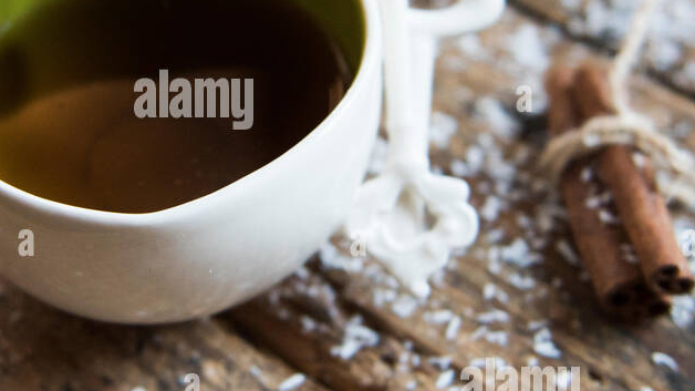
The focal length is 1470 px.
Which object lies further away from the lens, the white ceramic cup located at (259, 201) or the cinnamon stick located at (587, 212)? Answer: The cinnamon stick.
